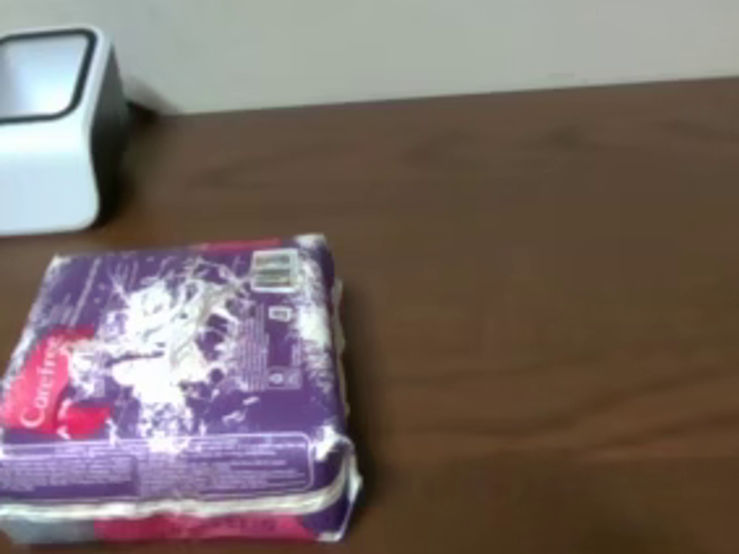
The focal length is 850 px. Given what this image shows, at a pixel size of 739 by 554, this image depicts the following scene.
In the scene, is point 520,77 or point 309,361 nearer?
point 309,361

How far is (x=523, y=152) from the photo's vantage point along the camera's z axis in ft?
1.729

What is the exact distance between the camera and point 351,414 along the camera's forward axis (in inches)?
13.80

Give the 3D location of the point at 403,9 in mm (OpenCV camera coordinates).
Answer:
(22, -180, 563)

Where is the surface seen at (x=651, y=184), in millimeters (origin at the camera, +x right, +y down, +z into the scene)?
(159, -53, 484)

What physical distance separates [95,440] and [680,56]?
476mm

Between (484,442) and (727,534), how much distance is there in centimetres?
8.9

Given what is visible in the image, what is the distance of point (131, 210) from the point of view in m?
0.506

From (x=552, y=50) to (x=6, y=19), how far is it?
37.8cm

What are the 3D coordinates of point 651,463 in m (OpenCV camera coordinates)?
(0.103, 0.068, 0.317)

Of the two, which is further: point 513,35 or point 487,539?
point 513,35

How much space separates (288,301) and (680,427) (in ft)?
0.516

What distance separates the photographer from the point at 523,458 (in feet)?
1.063

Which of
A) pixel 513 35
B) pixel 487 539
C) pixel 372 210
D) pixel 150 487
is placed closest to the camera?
pixel 150 487

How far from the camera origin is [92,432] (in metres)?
0.271

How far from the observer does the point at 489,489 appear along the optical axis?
1.028 feet

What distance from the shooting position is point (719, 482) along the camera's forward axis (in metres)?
0.308

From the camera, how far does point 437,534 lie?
0.980ft

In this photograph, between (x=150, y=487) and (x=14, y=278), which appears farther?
(x=14, y=278)

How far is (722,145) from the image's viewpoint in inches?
20.31

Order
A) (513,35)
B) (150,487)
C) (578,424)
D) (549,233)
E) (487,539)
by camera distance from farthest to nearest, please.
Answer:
1. (513,35)
2. (549,233)
3. (578,424)
4. (487,539)
5. (150,487)

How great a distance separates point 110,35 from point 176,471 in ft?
1.314

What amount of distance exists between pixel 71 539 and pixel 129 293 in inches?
3.56
